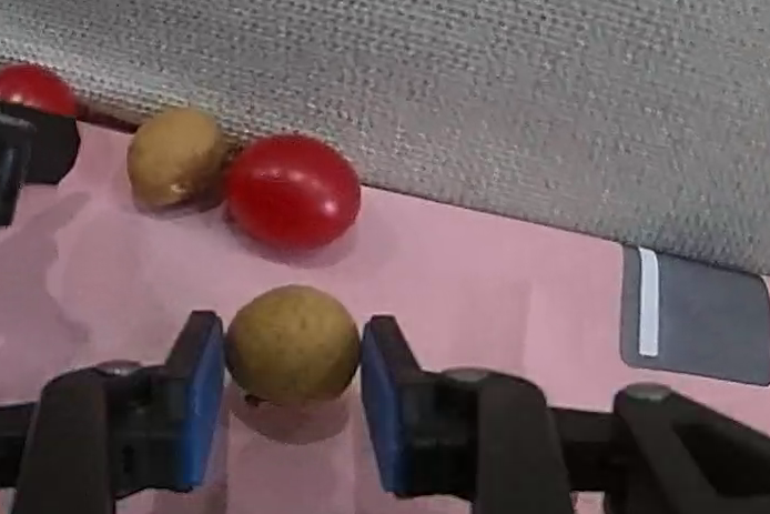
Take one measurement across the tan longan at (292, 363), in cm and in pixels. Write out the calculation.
True span ≈ 2.2 cm
Edges: (292, 285), (292, 406)
Span in the image = 406 − 285 = 121 px
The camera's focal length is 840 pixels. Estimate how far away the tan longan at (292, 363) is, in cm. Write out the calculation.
Distance from the camera = focal length × true span ÷ span in the image = 840 × 2.2 ÷ 121 = 15.3 cm
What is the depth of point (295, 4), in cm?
21.2
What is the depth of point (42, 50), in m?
0.243
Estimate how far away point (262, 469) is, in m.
0.178
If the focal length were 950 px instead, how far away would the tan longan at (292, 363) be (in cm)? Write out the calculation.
Distance from the camera = focal length × true span ÷ span in the image = 950 × 2.2 ÷ 121 = 17.3 cm
